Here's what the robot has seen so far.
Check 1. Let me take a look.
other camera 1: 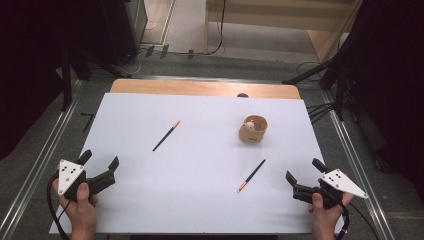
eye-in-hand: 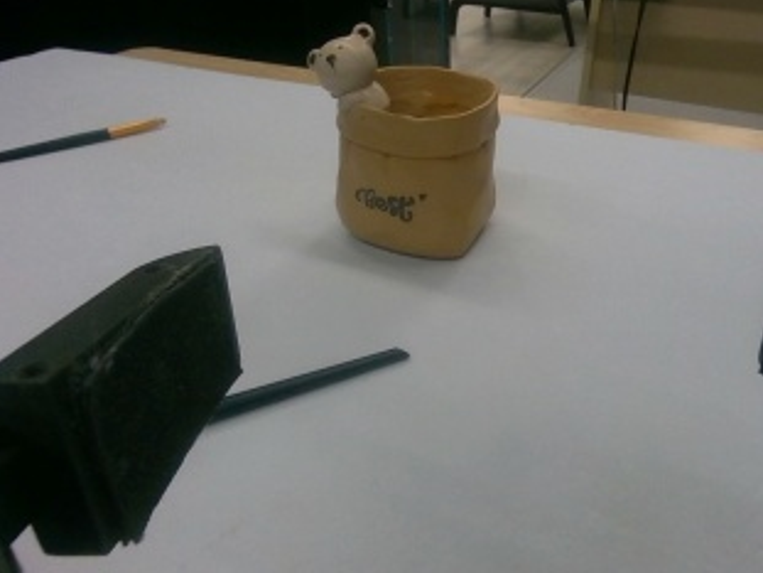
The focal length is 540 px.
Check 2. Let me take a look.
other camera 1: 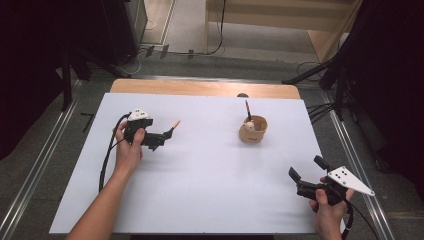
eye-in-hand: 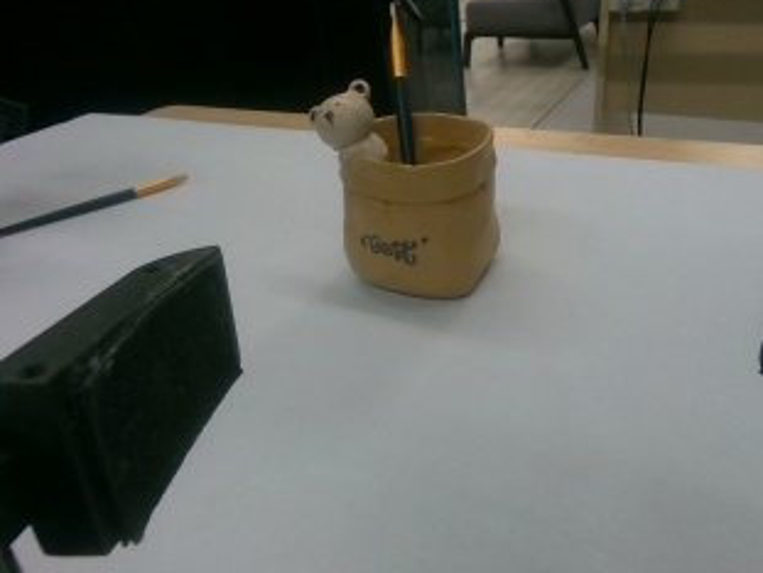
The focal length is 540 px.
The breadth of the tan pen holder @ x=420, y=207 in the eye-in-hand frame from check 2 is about 7.6 cm.
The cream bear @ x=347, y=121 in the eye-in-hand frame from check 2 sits 24.3 cm from the camera.
